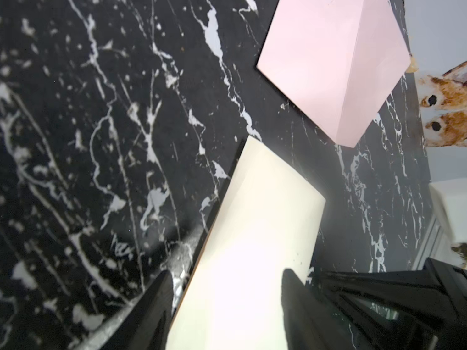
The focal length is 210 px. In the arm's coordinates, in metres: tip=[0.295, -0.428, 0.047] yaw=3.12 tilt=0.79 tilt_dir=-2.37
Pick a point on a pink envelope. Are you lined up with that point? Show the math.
Pink envelope: pixel (334, 56)
Going straight down, the gripper lands at: (196, 258)
Gap right in the image ≈ 0.146 m
Gap up in the image ≈ 0.154 m
Image right, in the arm's axes = (cos(yaw), sin(yaw)) = (cos(3.12), sin(3.12)) = (-1.000, 0.022)
Image up, in the arm's axes = (-sin(yaw), cos(yaw)) = (-0.022, -1.000)
Move = gap right × image right + gap up × image up = 0.146 × (-1.000, 0.022) + 0.154 × (-0.022, -1.000) = (-0.149, -0.151) m
New position = tip + move = (0.295, -0.428) + (-0.149, -0.151) = (0.146, -0.579) m
Length of the move = √((-0.149)² + (-0.151)²) = 0.212 m
Lined up (within 0.02 m)? 0.212 ≥ 0.02, so no
